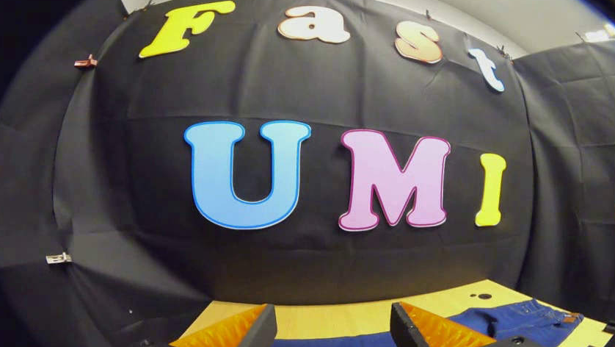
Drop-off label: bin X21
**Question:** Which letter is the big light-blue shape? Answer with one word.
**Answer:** U

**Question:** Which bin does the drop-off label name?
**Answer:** bin X21

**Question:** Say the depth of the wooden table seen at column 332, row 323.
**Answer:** 56.3 centimeters

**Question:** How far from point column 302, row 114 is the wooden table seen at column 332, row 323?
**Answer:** 70.4 centimeters

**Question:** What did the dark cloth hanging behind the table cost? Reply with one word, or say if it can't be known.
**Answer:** Unknown

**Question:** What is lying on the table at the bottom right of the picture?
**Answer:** blue denim clothing

